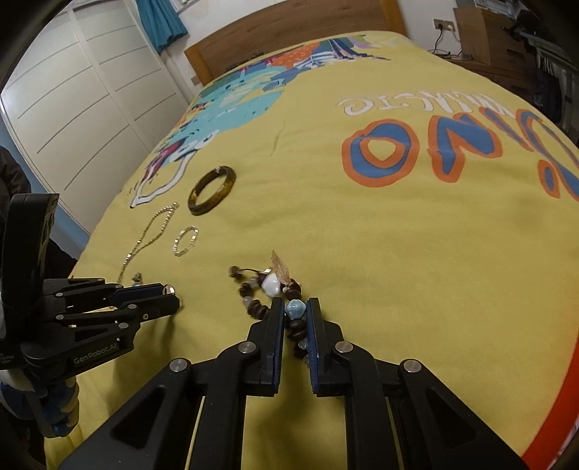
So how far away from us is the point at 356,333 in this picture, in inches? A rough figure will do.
around 4 inches
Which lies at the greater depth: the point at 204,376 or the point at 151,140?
the point at 151,140
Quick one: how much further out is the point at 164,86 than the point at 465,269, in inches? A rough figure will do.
around 44 inches
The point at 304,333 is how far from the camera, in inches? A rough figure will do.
around 4 inches
